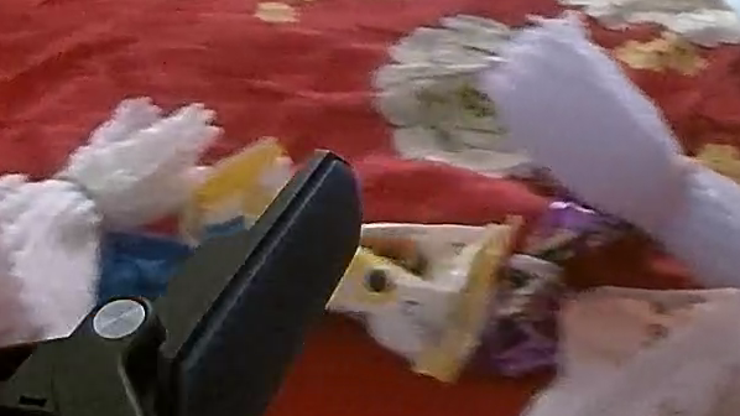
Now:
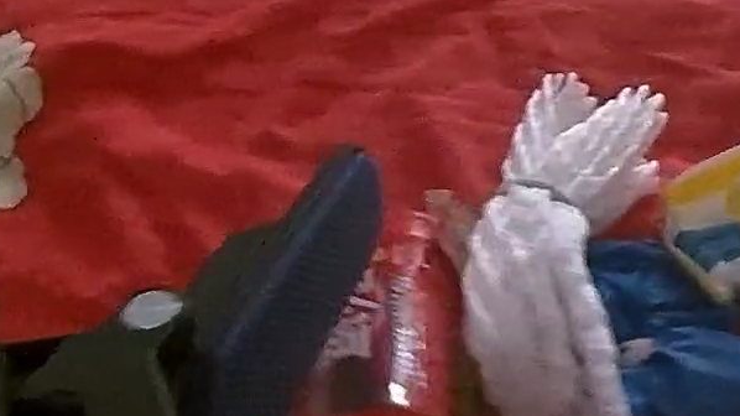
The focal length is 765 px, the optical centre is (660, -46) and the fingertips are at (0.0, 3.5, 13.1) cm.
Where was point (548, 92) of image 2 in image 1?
[123, 115]
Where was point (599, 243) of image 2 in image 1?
[136, 234]
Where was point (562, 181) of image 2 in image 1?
[93, 180]
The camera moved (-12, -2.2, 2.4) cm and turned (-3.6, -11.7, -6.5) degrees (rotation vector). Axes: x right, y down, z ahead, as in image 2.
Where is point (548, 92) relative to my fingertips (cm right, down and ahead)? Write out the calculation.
Same point in image 1: (123, 115)
Lens distortion: too large to triangulate
Depth by eye: about 24.6 cm
Right of the camera = (x - centre x) * depth / focal length = (548 - 660) * 24.6 / 765 = -3.6 cm
Down from the camera = (y - centre y) * depth / focal length = (92 - (-46)) * 24.6 / 765 = 4.4 cm
Offset = (right, down, depth) - fingertips = (-3.6, 4.4, 24.6) - (0.0, 3.5, 13.1) = (-3.6, 0.9, 11.5) cm
Between the fingers? no
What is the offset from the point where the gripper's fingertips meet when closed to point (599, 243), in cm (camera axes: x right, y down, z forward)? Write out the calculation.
Same point in image 1: (136, 234)
Lens distortion: too large to triangulate
Depth by eye: about 20.8 cm
Right of the camera: about -1.8 cm
Down from the camera: about 8.3 cm
Offset = (right, down, depth) - fingertips = (-1.8, 8.3, 20.8) - (0.0, 3.5, 13.1) = (-1.8, 4.8, 7.7) cm
Between the fingers? no
